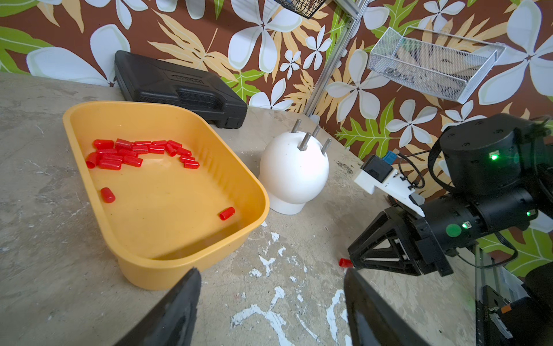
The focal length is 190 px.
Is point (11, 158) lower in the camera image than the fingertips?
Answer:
nope
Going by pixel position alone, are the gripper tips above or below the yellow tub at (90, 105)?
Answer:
below
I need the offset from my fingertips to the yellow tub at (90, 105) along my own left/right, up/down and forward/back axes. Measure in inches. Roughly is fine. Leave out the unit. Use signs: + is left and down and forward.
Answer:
(9, -2, 7)
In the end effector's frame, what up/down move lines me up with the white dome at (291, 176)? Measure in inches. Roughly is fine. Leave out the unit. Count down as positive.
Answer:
2
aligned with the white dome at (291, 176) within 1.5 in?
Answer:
nope
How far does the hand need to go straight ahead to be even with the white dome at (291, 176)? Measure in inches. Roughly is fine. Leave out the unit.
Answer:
7
